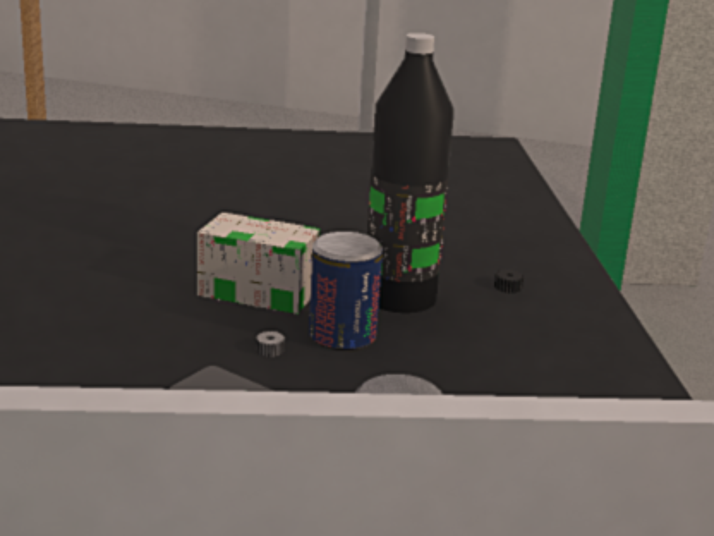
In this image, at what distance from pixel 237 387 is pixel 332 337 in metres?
0.133

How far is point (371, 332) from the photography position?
3.678ft

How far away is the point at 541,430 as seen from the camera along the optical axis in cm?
48.3

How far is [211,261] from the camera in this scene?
1.196 m

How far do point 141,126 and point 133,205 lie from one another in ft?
1.303

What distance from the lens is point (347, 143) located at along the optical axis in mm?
1809

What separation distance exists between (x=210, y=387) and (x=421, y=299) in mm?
300

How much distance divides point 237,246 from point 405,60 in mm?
279

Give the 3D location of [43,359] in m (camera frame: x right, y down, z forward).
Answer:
(-0.318, 0.093, 1.062)

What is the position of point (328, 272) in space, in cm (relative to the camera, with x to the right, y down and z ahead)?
(-2.9, 0.4, 108.0)

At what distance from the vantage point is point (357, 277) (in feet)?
3.541

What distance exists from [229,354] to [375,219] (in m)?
0.230

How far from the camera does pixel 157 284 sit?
1.242 metres

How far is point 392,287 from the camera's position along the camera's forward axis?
3.925 ft

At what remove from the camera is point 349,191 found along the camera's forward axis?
5.188ft

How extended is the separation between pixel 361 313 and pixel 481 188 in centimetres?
59.0

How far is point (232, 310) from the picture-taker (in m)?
1.190

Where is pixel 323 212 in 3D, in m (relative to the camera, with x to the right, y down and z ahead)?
(-0.048, -0.080, 1.494)
